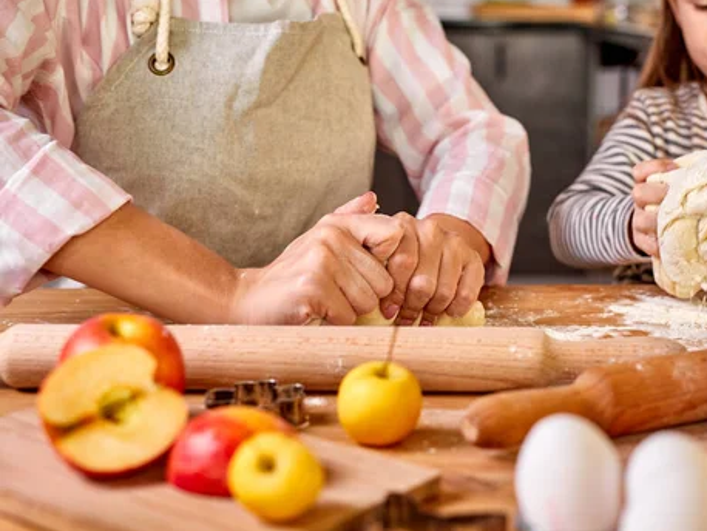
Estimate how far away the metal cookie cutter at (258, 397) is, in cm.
90.5
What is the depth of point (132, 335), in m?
0.865
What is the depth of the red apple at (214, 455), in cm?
72.4
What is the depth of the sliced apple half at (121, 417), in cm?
76.4
